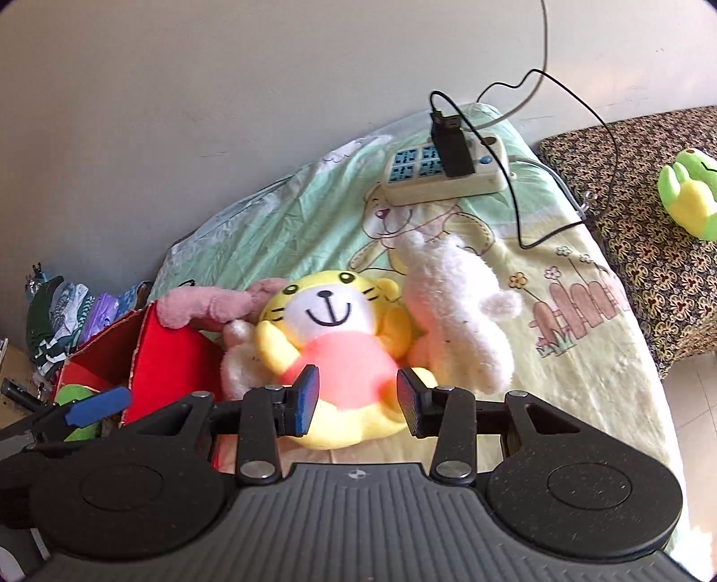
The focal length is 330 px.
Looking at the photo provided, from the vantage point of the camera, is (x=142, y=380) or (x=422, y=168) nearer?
(x=142, y=380)

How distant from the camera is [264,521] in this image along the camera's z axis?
0.043 m

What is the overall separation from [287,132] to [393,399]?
531 mm

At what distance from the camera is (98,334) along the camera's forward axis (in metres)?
0.368

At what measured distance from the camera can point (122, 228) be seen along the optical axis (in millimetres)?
706

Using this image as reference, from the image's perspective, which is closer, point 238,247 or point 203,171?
point 238,247

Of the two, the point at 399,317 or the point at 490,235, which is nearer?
the point at 399,317

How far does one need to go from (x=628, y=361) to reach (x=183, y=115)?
2.473 feet

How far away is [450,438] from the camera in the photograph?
0.068 meters

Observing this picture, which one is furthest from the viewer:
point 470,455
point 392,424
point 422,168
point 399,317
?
point 422,168

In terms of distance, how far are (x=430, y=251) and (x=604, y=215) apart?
379mm

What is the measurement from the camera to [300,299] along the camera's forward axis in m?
0.286

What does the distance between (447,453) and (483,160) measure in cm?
38.3

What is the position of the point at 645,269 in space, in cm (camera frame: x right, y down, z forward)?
(40.7, -3.0, 34.5)

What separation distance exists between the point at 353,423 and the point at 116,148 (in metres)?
0.730

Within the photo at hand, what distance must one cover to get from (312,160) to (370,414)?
1.743 feet

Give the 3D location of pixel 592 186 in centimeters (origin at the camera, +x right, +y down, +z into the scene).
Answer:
(40.9, -18.3, 46.2)

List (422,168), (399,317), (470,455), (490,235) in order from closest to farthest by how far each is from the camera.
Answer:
(470,455)
(399,317)
(490,235)
(422,168)

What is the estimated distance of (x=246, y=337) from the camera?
0.311 m

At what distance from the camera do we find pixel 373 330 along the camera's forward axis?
285mm

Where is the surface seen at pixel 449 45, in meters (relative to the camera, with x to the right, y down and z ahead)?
(0.155, -0.420, 0.447)

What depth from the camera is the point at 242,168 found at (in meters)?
0.626

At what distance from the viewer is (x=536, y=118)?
0.543 meters
